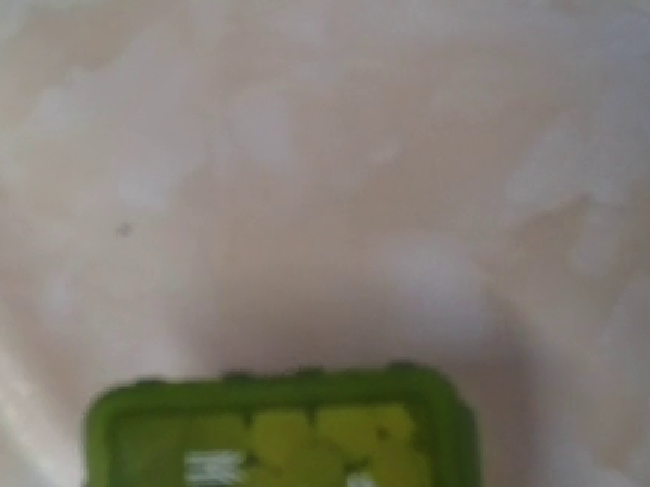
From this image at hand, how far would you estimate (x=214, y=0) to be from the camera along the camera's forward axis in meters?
0.12

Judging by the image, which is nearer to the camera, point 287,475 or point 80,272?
point 287,475

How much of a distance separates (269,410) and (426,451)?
1.7 cm

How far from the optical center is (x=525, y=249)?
0.356 ft

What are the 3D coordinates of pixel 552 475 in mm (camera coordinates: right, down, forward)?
(31, 32, 101)

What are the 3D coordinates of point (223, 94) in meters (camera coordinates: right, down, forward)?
(-0.015, -0.022, 0.113)

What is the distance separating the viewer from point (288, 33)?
0.379ft

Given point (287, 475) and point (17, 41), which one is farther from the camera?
point (17, 41)

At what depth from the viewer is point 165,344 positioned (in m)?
0.10

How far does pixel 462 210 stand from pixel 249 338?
0.04 metres

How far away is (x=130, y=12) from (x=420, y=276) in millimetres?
60

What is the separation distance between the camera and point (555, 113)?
0.11 meters

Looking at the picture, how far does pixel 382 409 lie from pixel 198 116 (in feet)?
0.18

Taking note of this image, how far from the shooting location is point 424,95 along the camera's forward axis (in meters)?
0.11

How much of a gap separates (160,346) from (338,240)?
29mm

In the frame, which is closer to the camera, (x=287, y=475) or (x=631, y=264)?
(x=287, y=475)

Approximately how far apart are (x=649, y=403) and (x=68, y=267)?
8.5 cm

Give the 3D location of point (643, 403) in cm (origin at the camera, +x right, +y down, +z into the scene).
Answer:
(4.5, 2.2, 10.4)

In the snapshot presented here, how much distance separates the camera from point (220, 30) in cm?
11.5

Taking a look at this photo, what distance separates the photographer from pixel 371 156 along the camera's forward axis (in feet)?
0.36

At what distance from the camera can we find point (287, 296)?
10.6 cm
